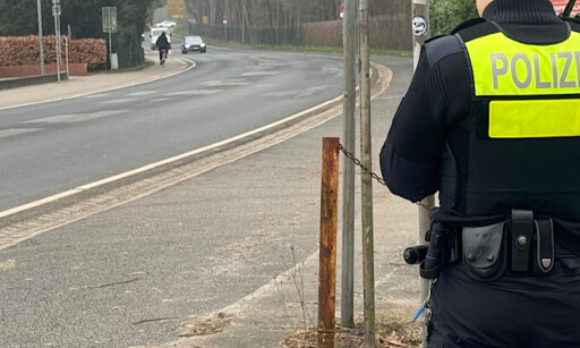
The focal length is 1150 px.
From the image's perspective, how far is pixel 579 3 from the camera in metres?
23.8

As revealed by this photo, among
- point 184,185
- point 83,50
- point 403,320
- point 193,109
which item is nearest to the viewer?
point 403,320

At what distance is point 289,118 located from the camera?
2072 centimetres

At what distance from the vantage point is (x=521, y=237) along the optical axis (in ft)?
8.93

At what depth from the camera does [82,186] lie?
12.5m

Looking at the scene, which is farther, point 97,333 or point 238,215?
point 238,215

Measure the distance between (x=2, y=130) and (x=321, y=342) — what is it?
1521 cm

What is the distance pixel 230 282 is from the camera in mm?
7565

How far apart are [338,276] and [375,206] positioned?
3383mm

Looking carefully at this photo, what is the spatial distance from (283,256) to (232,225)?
1520 millimetres

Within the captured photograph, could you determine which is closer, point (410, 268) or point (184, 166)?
point (410, 268)

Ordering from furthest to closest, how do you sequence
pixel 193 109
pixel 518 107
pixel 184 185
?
pixel 193 109 > pixel 184 185 > pixel 518 107

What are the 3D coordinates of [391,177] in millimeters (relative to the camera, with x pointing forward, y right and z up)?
(2965, 262, -9)

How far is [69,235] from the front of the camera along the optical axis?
9.54 metres

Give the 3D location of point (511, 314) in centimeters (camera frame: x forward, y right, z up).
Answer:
(272, 53, -33)

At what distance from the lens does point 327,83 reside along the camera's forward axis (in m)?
33.1

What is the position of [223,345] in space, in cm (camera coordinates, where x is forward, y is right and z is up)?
(591, -34, -88)

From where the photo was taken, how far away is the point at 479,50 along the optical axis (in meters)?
2.78

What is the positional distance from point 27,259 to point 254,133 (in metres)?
9.84

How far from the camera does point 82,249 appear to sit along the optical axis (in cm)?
883

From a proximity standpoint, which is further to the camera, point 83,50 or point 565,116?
point 83,50

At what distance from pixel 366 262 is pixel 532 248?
2.73 m

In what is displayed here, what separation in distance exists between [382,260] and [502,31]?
5.43 meters
